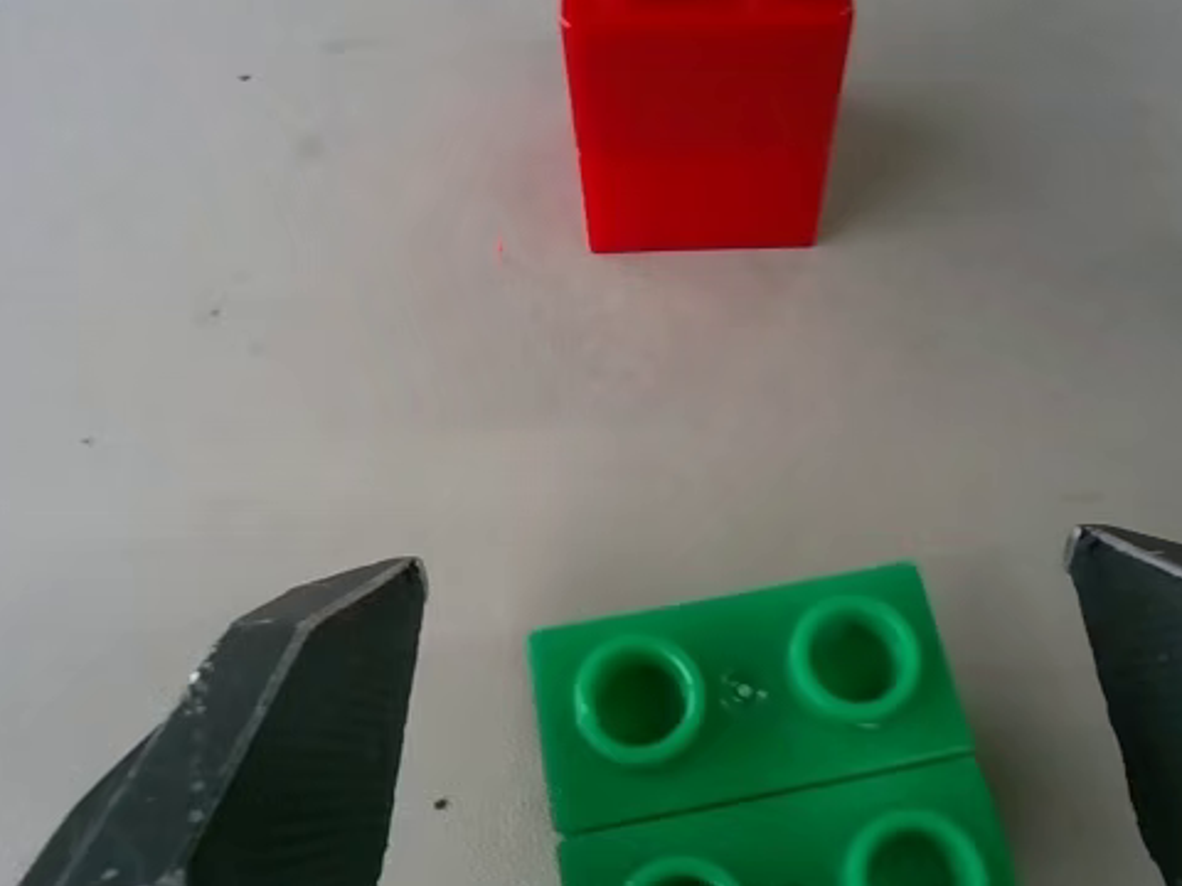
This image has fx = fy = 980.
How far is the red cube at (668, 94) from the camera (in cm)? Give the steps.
True span ~ 3.1 cm
Endpoints: (570, 94), (840, 94)
Apparent span = 840 - 570 = 270 px
Depth = focal length * true span / apparent span = 980 * 3.1 / 270 = 11.3 cm
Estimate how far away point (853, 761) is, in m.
0.09
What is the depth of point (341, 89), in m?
0.14
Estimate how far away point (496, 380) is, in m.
0.12
